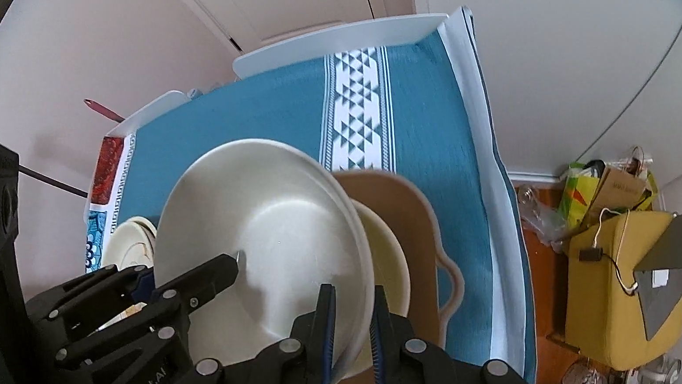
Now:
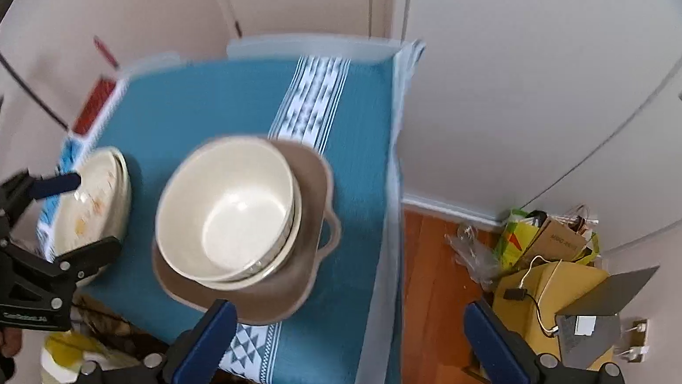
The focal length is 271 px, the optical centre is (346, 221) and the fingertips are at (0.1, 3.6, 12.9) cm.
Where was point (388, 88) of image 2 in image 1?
[446, 66]
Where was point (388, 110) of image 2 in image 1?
[455, 92]
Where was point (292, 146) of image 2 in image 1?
[362, 177]
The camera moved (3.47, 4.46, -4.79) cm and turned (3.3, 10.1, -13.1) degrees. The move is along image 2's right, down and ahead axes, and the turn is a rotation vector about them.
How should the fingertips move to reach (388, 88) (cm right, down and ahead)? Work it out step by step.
Match in image 1: (446, 66)
Lens distortion: too large to triangulate
Estimated depth ≈ 30.0 cm
Right of the camera ≈ 5.2 cm
Down from the camera ≈ -16.2 cm
Offset = (right, down, depth) − fingertips = (5.2, -16.2, 30.0) − (0.1, 3.6, 12.9) = (5.1, -19.8, 17.1) cm
Between the fingers? no
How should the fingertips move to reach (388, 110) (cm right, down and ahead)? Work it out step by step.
Match in image 1: (455, 92)
Lens distortion: too large to triangulate
Estimated depth ≈ 29.5 cm
Right of the camera ≈ 4.8 cm
Down from the camera ≈ -12.8 cm
Offset = (right, down, depth) − fingertips = (4.8, -12.8, 29.5) − (0.1, 3.6, 12.9) = (4.7, -16.4, 16.6) cm
Between the fingers? no
